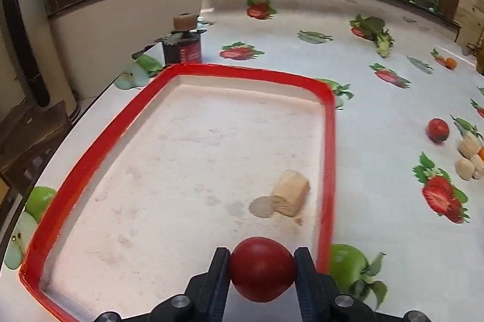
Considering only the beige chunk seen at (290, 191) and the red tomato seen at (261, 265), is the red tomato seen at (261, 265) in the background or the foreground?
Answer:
the foreground
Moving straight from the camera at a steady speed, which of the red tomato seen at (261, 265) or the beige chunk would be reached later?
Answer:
the beige chunk
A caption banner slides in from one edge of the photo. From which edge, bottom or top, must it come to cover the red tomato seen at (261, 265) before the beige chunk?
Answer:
bottom
